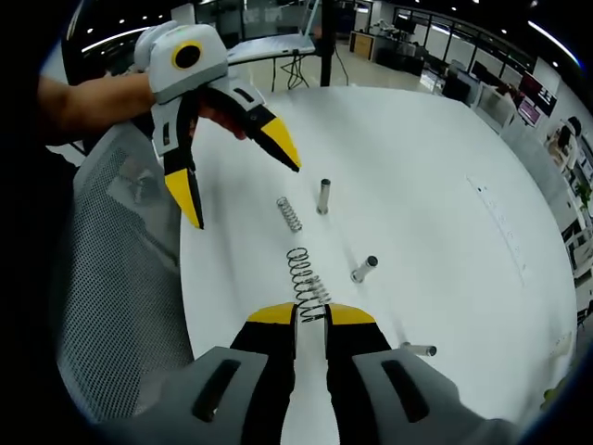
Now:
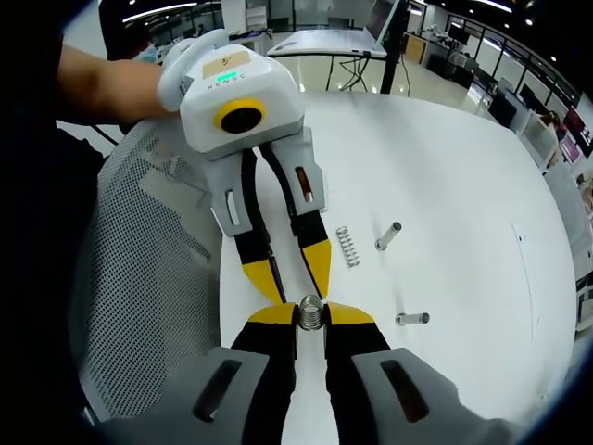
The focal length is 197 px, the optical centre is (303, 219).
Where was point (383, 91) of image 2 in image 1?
[322, 84]
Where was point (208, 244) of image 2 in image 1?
[171, 247]
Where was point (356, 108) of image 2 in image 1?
[293, 101]
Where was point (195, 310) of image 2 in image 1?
[166, 305]
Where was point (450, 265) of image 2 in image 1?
[402, 217]
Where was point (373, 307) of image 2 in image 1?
[325, 266]
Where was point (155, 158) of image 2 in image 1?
[118, 170]
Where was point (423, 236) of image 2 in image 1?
[366, 196]
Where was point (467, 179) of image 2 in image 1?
[409, 142]
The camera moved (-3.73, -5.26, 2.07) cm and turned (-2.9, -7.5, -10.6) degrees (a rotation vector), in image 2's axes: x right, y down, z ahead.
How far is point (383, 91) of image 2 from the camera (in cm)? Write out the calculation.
In image 1: (322, 84)
Lens distortion: too large to triangulate
Estimated depth ≈ 53.4 cm
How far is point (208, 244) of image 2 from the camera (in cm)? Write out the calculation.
In image 1: (171, 247)
Lens distortion: too large to triangulate
Estimated depth ≈ 33.5 cm
